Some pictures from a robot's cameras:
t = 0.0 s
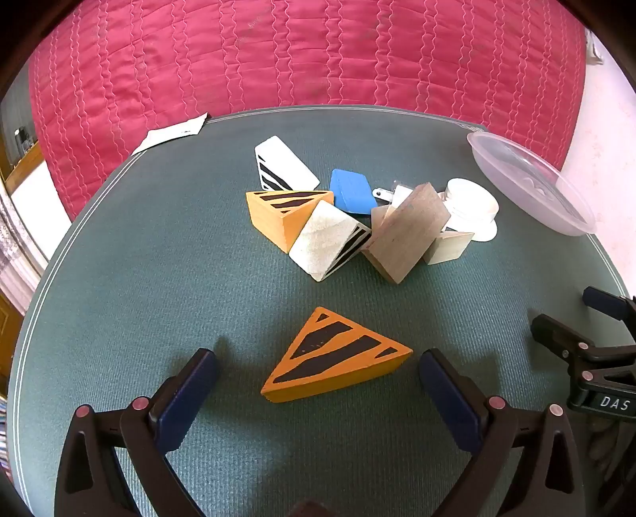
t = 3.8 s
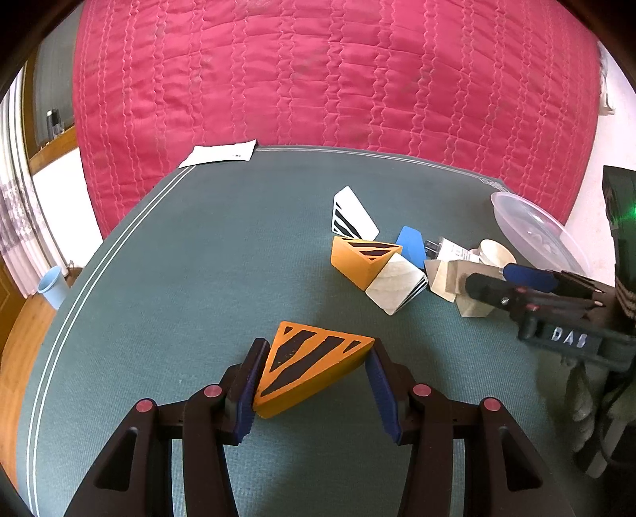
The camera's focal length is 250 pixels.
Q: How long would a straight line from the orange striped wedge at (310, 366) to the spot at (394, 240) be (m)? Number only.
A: 0.189
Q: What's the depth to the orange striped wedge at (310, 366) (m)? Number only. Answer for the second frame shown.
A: 0.094
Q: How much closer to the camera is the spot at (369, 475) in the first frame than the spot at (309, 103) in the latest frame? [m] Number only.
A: 0.336
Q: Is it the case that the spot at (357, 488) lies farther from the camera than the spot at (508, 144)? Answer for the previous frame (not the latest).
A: no
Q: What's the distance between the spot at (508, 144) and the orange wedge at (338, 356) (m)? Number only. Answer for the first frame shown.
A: 0.429
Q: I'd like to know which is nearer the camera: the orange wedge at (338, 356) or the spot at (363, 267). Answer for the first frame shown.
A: orange wedge at (338, 356)
